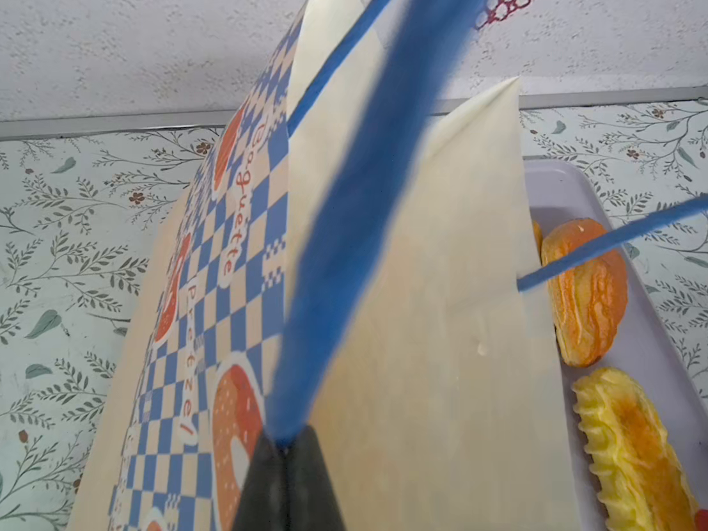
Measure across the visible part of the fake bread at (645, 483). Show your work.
Actual size ≈ 6.6 cm
Edges: (599, 497), (683, 472)
Size in pixels = √((683 − 599)² + (497 − 472)²) = 88 px
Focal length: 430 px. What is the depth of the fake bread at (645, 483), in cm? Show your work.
Distance from the camera = focal length × actual size ÷ size in pixels = 430 × 6.6 ÷ 88 = 32.2 cm
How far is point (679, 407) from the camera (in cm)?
39.4
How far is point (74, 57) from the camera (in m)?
0.47
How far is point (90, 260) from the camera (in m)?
0.43
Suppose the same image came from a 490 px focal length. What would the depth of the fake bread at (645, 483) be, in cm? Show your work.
Distance from the camera = focal length × actual size ÷ size in pixels = 490 × 6.6 ÷ 88 = 36.8 cm
